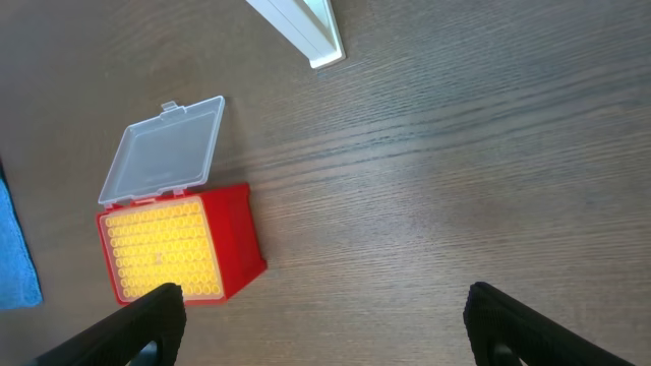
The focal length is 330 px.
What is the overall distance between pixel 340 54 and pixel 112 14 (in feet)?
0.840

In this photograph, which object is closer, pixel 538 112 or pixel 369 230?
pixel 538 112

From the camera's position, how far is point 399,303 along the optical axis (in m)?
0.264

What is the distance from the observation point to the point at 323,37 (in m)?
0.225

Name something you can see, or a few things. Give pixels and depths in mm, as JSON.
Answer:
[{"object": "cloth", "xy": [15, 253], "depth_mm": 458}, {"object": "tip box", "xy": [179, 249], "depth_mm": 265}]

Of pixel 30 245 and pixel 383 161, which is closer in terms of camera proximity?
pixel 383 161

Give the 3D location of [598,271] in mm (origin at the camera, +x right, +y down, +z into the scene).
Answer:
(175, 55, 211)

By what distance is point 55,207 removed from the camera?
0.415 metres

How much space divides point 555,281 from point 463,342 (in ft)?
0.258

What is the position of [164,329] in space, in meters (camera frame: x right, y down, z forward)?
(-0.040, 0.036, 0.083)

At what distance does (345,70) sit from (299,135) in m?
0.063

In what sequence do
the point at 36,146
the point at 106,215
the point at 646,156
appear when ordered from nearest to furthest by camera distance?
the point at 646,156 → the point at 106,215 → the point at 36,146

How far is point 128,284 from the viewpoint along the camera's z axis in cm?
29.1

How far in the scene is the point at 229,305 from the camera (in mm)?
330

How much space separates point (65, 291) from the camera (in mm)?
432

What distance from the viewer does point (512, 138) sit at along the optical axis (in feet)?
0.718

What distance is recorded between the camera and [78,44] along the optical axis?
1.180 feet

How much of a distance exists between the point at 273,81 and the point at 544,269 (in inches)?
9.64
